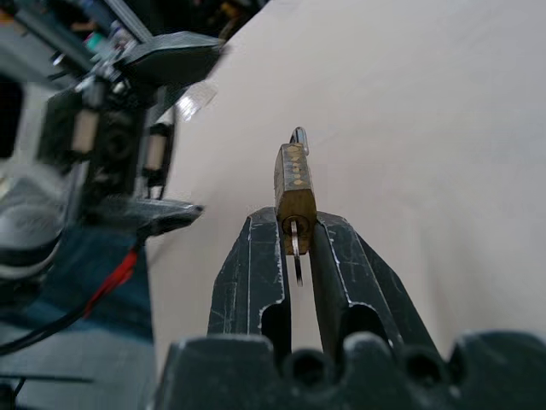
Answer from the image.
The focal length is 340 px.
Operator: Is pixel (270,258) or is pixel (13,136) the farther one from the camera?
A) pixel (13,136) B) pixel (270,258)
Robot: A
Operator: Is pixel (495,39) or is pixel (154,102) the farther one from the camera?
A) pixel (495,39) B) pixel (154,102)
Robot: A
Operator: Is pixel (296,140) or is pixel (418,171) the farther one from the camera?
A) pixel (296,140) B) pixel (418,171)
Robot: B
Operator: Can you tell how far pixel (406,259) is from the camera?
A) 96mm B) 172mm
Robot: B
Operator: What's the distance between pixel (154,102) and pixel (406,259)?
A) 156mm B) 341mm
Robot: A
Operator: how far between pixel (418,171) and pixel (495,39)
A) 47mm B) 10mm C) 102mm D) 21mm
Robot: C
